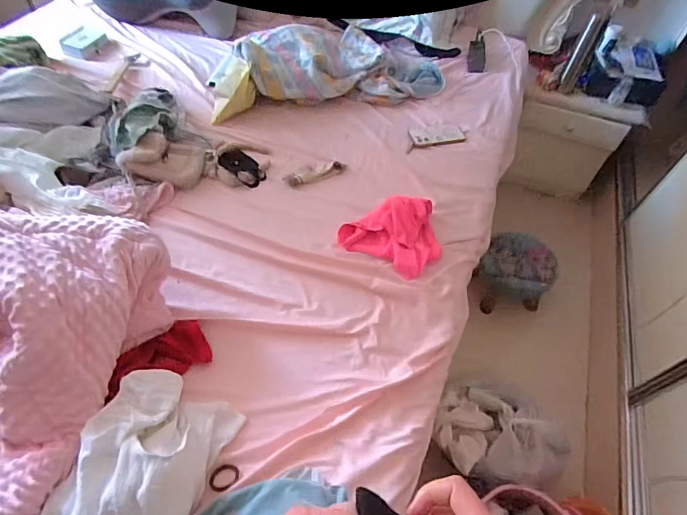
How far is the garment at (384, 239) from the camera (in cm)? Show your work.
Opposite edges: (336, 242), (439, 243)
Real size ~ 24.0 cm
Size in pixels = sqrt((439 - 336)**2 + (243 - 242)**2) = 103 px
Focal length ~ 420 px
Depth = focal length * real size / size in pixels = 420 * 24.0 / 103 = 97.9 cm
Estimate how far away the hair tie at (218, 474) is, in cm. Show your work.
Opposite edges: (209, 478), (239, 478)
Real size ~ 4.7 cm
Size in pixels = 239 - 209 = 30 px
Depth = focal length * real size / size in pixels = 420 * 4.7 / 30 = 65.8 cm
